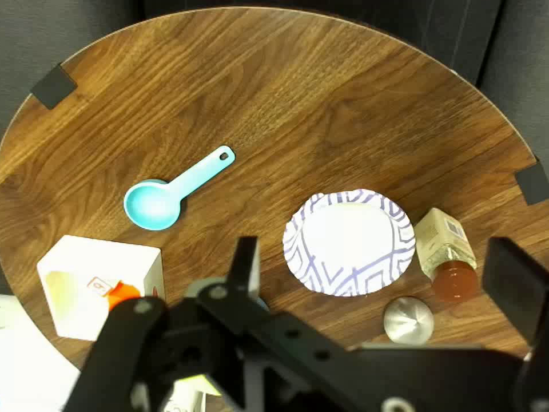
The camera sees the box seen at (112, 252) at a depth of 56.3 cm.
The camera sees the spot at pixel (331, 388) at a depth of 7.3 cm.
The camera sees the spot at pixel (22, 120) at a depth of 49.4 cm.
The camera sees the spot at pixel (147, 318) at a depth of 10.4 cm.
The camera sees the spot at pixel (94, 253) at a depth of 55.8 cm.
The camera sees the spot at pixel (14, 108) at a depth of 123.6 cm.
